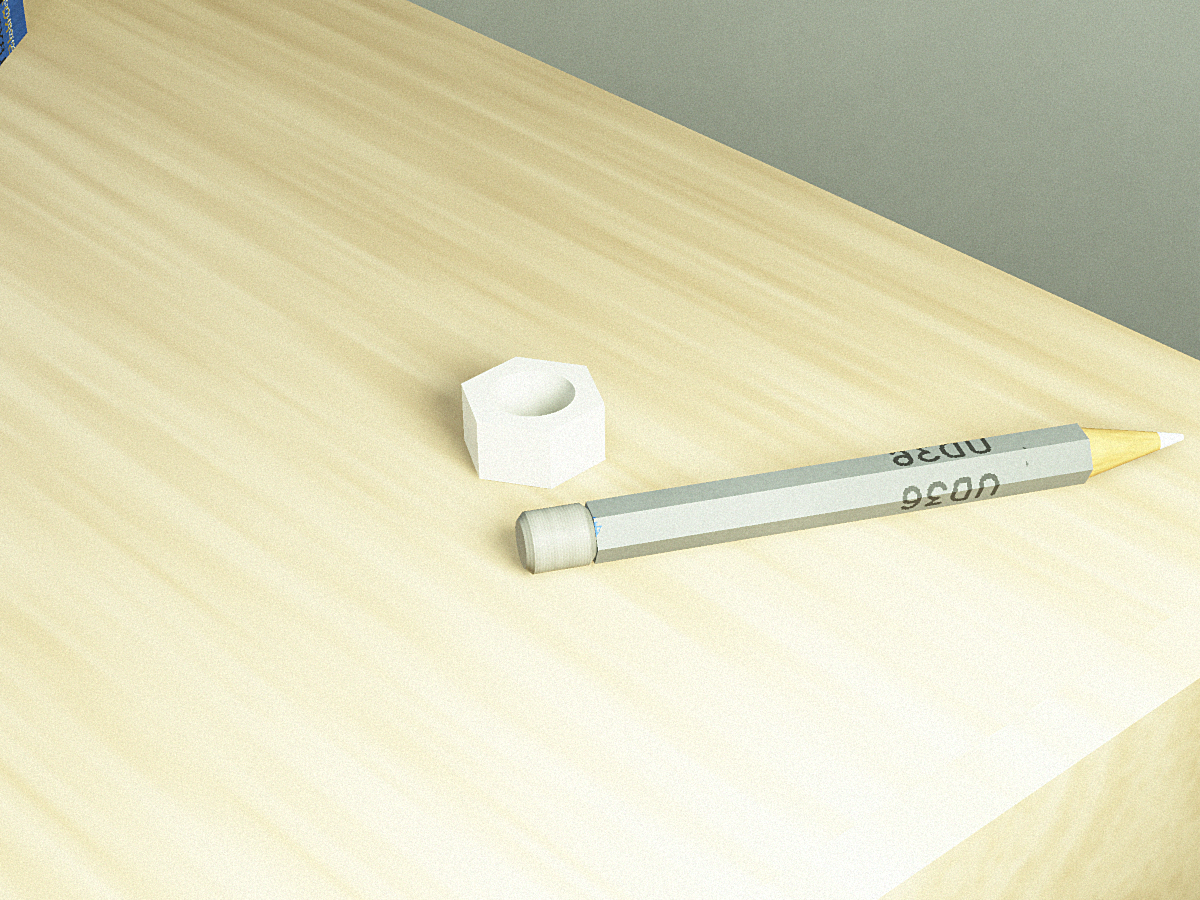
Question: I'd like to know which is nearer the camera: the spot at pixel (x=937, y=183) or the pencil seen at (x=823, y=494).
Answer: pencil seen at (x=823, y=494)

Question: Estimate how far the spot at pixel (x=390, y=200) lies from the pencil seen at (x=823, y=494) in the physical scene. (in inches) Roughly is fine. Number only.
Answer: 5

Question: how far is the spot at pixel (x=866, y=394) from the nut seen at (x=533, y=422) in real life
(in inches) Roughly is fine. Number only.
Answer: 2

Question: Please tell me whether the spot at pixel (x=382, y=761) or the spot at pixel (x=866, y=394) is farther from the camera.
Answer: spot at pixel (x=866, y=394)

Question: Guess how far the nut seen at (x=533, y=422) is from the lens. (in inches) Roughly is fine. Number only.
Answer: 16

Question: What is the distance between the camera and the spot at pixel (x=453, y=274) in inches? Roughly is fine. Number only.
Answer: 18

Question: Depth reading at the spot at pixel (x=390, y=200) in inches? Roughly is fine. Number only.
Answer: 19

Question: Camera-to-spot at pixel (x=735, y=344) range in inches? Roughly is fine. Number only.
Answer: 17

